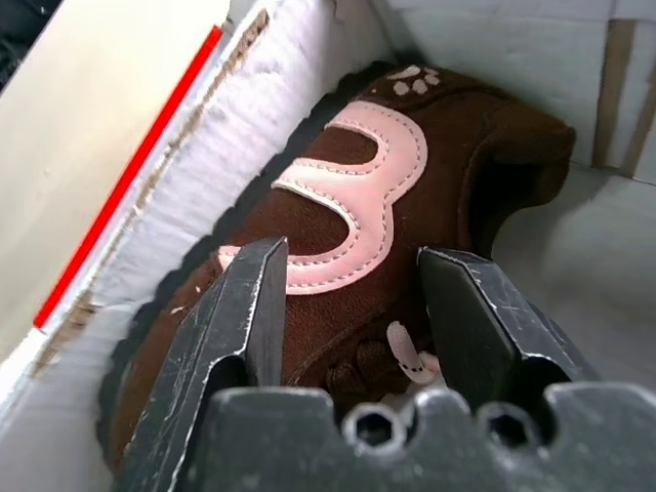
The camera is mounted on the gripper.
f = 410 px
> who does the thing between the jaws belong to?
i can't tell who owns it from the photo.
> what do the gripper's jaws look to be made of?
dark, scuffed metal, it seems
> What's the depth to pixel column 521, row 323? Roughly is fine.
65 millimeters
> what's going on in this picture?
a dark gripper's two jaws are reaching around a brown item with a pink curvy stitched patch, inside what looks like a white cardboard box.
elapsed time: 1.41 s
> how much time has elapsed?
1.41 s have elapsed.
